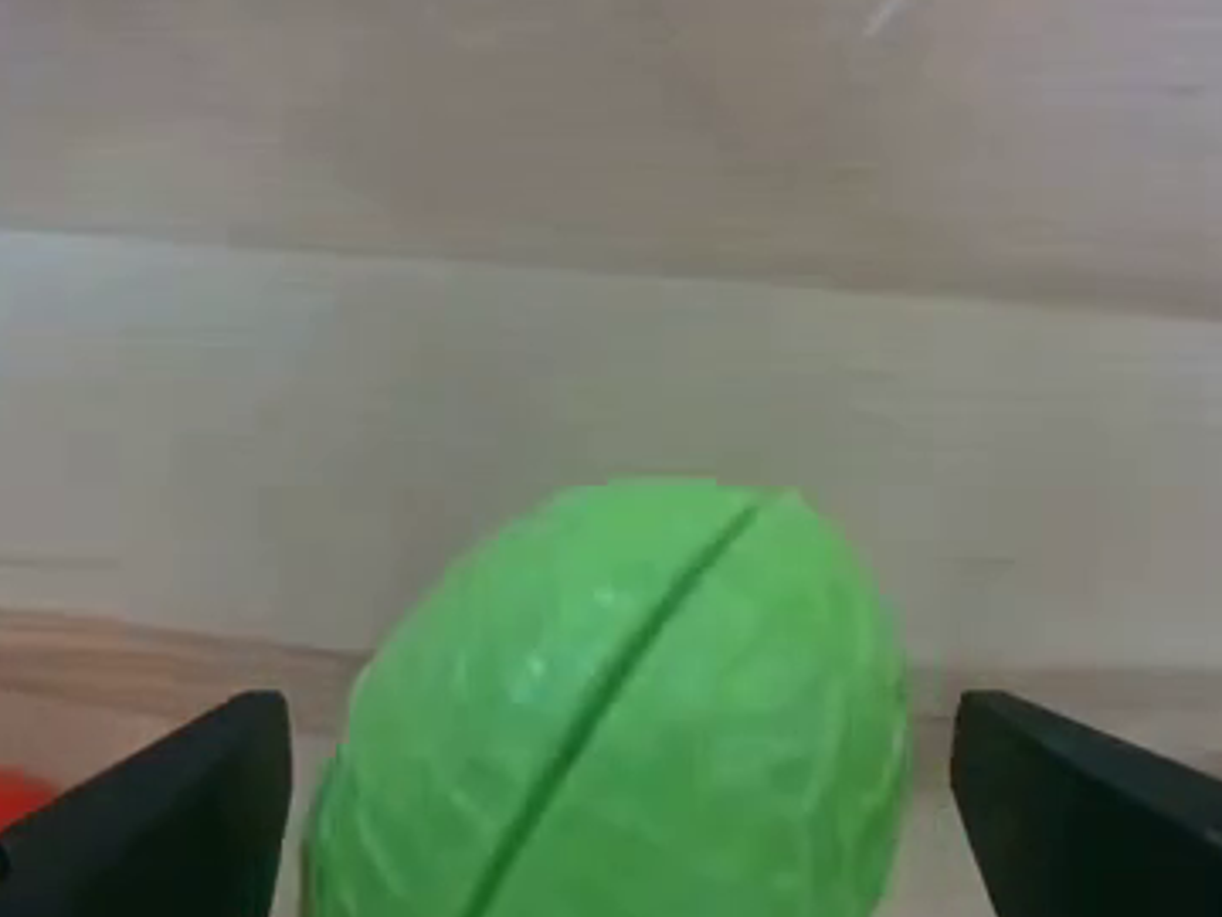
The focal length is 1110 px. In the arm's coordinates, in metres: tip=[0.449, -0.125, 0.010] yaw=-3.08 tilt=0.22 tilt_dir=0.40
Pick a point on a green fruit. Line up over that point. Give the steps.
Green fruit: at (602, 837)
Spot straight below the gripper: (654, 740)
Offset right in the picture: about 0.000 m
Offset up in the picture: about 0.013 m, ignoring height (the point only appears below the landing spot because of the viewpoint)
Picture right, in the arm's axes = (cos(yaw), sin(yaw)) = (cos(-3.08), sin(-3.08)) = (-0.998, -0.062)
Picture up, in the arm's axes = (-sin(yaw), cos(yaw)) = (0.062, -0.998)
Move = offset right * picture right + offset up * picture up = 0.000 * (-0.998, -0.062) + 0.013 * (0.062, -0.998) = (0.001, -0.013) m
Target = tip + move = (0.449, -0.125) + (0.001, -0.013) = (0.450, -0.138) m
Distance to move = sqrt(0.001^2 + (-0.013)^2) = 0.013 m
Lined up already (within 0.02 m)? 0.013 < 0.02, so yes
